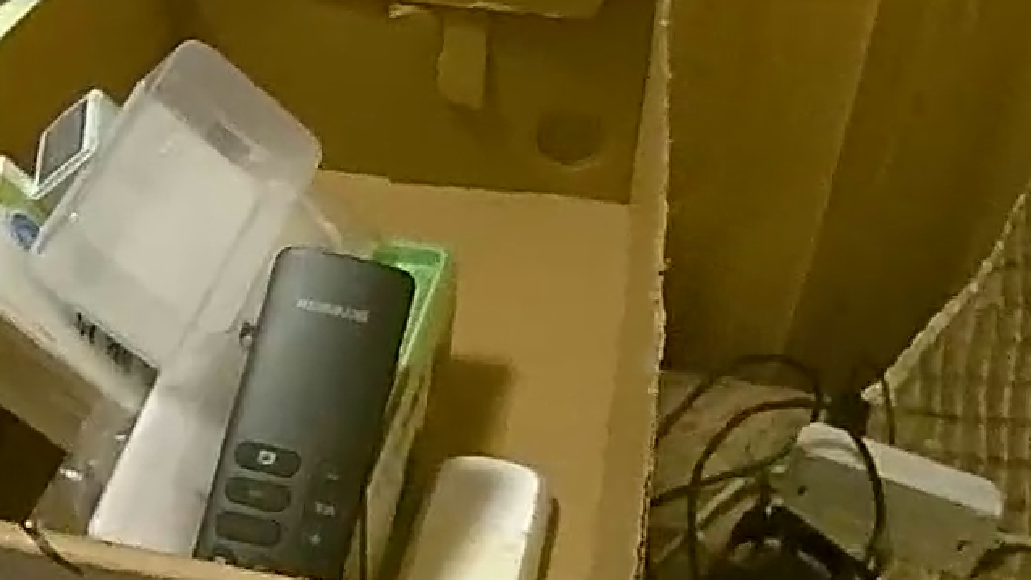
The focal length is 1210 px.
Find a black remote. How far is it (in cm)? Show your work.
Pixel: (322, 372)
Endpoints: (237, 395), (383, 435)
Size in pixels = √((383 − 237)² + (435 − 395)²) = 151 px
True size ≈ 4.0 cm
Depth = focal length × true size ÷ size in pixels = 1210 × 4.0 ÷ 151 = 32.1 cm
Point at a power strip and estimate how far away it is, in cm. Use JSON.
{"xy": [941, 517], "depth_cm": 74.2}
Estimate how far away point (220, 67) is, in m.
0.338
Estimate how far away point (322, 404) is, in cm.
31.6
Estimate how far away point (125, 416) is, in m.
0.330
